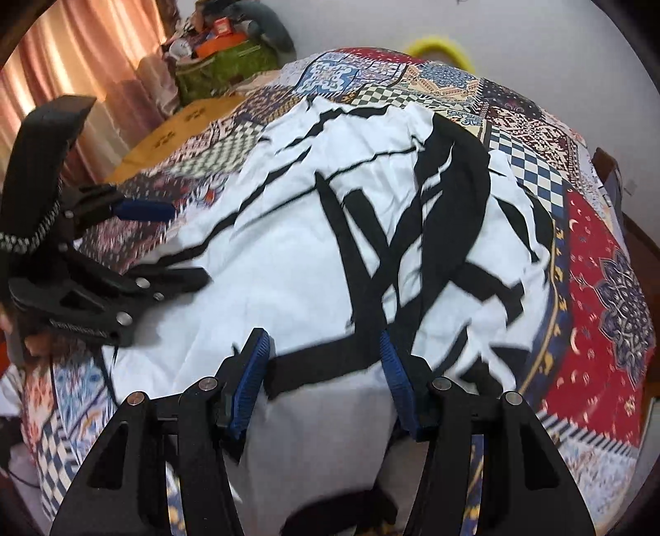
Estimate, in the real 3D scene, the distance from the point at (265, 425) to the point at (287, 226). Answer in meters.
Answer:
Approximately 0.113 meters.
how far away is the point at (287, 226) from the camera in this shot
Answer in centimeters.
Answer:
Approximately 15.5 centimeters.
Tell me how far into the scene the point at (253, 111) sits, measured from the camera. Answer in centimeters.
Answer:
Approximately 43.0 centimeters.
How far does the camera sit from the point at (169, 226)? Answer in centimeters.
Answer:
Approximately 23.6 centimeters.
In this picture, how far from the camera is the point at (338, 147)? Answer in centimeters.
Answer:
Approximately 15.3 centimeters.
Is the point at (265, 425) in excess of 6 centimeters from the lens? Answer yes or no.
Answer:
Yes.
